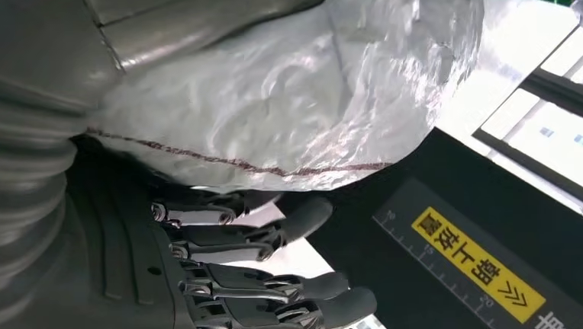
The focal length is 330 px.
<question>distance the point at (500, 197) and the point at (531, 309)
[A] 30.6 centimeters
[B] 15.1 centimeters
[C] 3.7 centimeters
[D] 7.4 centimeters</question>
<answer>D</answer>
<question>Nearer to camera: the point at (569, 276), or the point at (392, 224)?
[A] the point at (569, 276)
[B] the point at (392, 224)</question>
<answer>A</answer>
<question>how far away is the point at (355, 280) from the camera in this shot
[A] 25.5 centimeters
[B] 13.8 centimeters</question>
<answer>A</answer>
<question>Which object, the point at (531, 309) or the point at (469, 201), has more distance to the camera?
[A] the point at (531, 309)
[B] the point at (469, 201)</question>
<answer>B</answer>
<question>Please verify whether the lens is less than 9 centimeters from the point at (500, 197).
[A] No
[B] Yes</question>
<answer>A</answer>
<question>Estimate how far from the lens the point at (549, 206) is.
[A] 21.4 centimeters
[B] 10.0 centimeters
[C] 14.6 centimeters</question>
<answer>A</answer>
